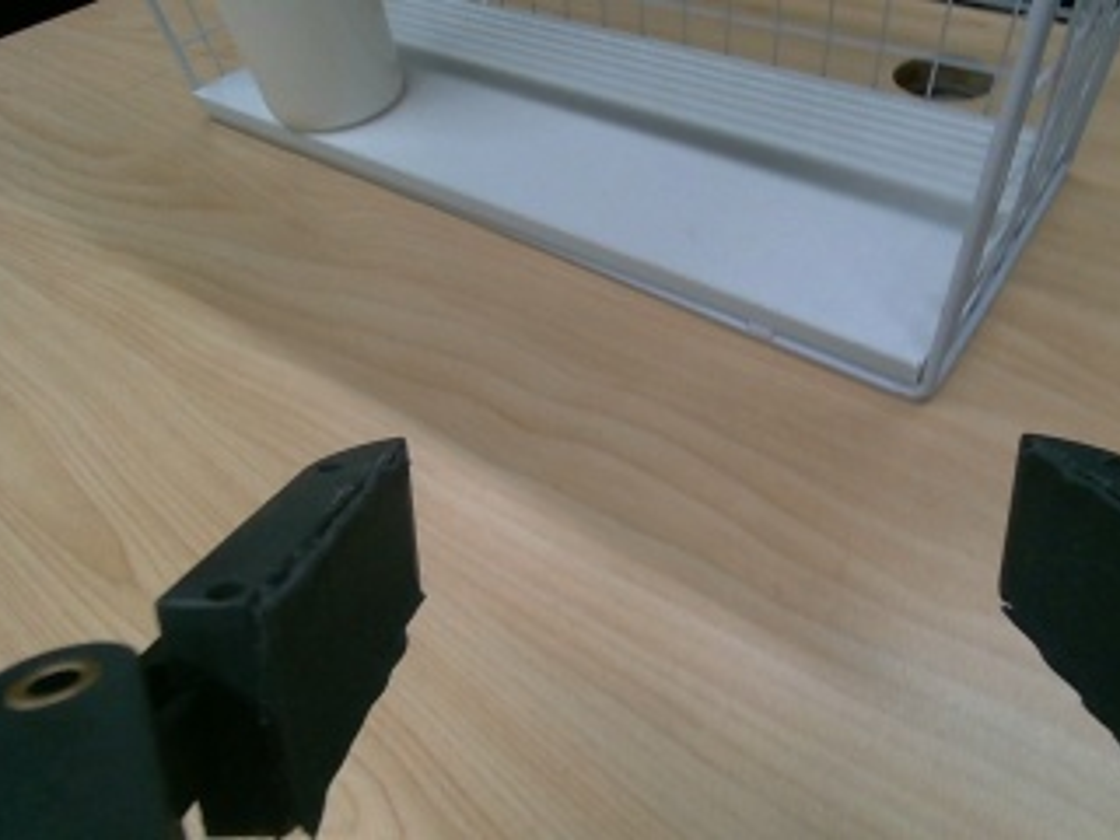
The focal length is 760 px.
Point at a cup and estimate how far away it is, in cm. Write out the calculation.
Pixel: (316, 43)
Endpoints: (246, 66), (397, 66)
Apparent span = 397 - 246 = 151 px
Real span ≈ 6.5 cm
Distance from the camera = focal length * real span / apparent span = 760 * 6.5 / 151 = 32.7 cm
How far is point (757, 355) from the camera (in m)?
0.27
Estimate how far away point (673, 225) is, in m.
0.29
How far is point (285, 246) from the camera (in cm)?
32.2
